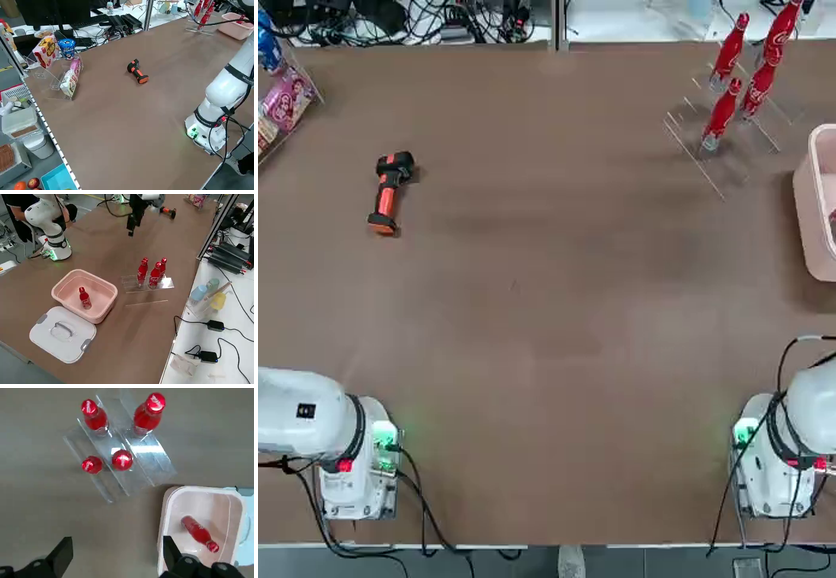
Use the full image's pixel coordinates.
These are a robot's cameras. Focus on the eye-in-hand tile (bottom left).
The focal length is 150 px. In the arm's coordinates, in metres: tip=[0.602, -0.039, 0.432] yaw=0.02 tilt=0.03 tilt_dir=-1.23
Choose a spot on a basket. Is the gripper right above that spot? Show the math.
Basket: pixel (165, 511)
Where the gripper would land: (124, 481)
Gap right in the picture ≈ 0.124 m
Gap up in the picture ≈ -0.072 m
Picture right, in the arm's axes = (cos(yaw), sin(yaw)) = (cos(0.02), sin(0.02)) = (1.000, 0.020)
Picture up, in the arm's axes = (-sin(yaw), cos(yaw)) = (-0.020, 1.000)
Move = gap right × picture right + gap up × picture up = 0.124 × (1.000, 0.020) + (-0.072) × (-0.020, 1.000) = (0.125, -0.070) m
Goal = tip + move = (0.602, -0.039) + (0.125, -0.070) = (0.727, -0.109) m
Length of the move = √(0.125² + (-0.070)²) = 0.143 m
Lined up (within 0.02 m)? 0.143 ≥ 0.02, so no
